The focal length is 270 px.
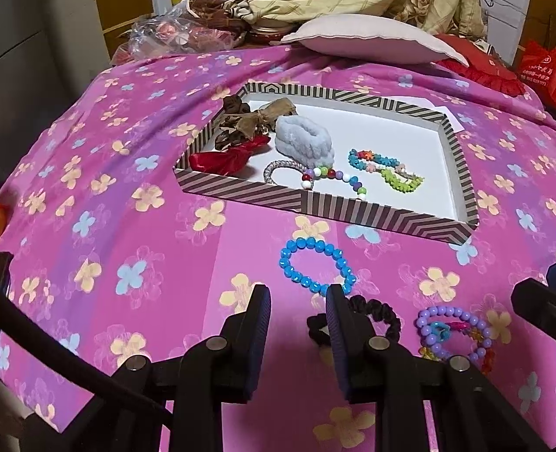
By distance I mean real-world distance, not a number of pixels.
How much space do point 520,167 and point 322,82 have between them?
40.5 centimetres

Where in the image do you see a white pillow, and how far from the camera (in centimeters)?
(365, 42), 44.0 centimeters

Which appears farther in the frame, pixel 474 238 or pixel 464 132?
pixel 464 132

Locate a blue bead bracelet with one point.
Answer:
[317, 265]

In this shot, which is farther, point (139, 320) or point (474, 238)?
point (474, 238)

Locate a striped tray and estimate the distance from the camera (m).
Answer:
(369,217), 0.247 m

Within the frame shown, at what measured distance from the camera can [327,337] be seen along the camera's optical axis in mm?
191

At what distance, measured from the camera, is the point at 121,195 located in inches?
12.35

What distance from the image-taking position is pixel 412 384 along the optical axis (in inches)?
2.22

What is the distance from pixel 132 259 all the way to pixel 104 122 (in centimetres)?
38.6

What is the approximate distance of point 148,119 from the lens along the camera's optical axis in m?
0.388

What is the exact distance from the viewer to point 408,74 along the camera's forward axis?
45.4 centimetres

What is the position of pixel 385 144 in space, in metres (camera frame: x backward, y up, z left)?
(-0.339, 0.113, -0.147)

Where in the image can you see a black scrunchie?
(369,317)

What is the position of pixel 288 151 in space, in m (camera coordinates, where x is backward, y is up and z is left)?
(-0.316, 0.089, -0.012)

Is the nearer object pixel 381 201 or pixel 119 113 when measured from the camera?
pixel 381 201

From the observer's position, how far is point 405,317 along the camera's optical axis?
0.205 metres

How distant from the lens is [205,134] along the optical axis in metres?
0.327

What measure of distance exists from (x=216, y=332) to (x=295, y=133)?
0.733ft

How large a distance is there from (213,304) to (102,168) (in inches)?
11.27

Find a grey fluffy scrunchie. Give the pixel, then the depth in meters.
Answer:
[306, 142], 0.281 meters

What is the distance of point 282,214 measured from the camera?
27.9 cm
